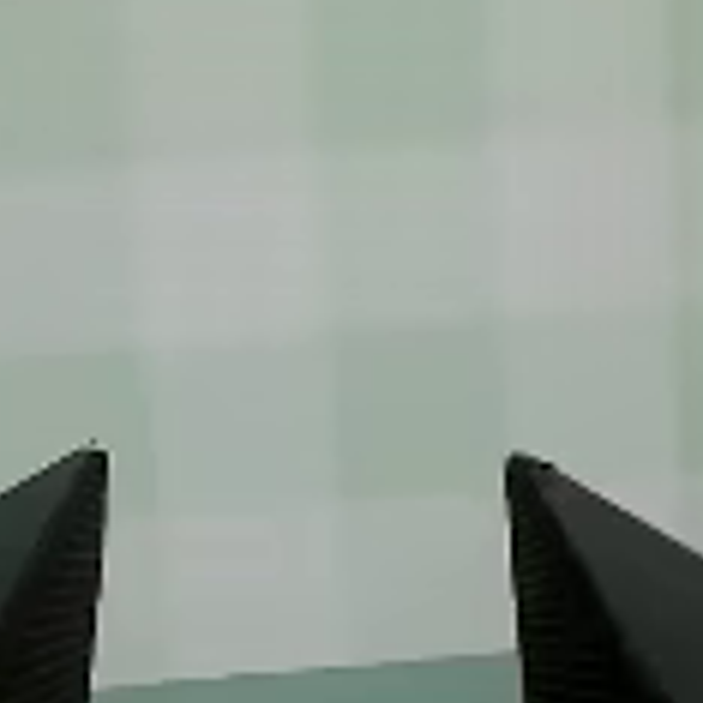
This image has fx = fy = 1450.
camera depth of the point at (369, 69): 307 mm
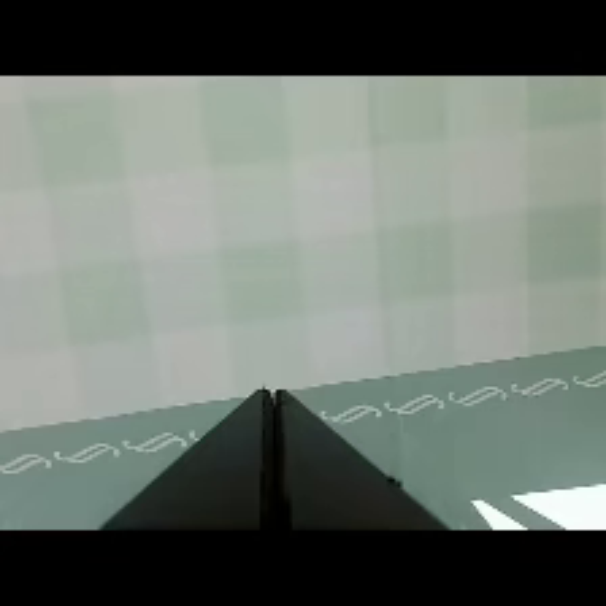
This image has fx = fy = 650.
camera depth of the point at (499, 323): 340 mm
